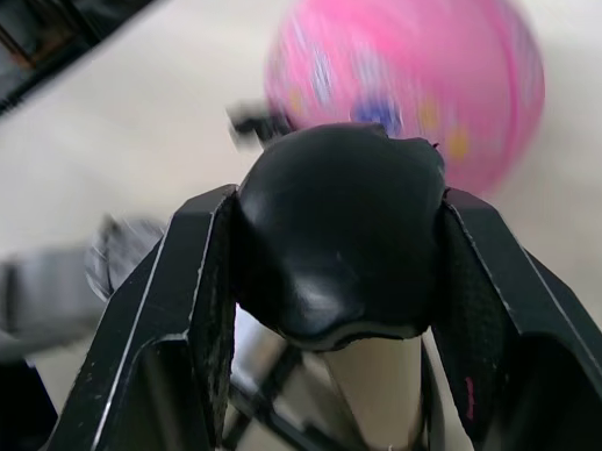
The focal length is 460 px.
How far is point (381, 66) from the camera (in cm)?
24.5
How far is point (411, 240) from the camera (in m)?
0.076
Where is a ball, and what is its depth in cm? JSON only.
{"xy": [406, 67], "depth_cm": 24.2}
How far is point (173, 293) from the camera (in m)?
0.063
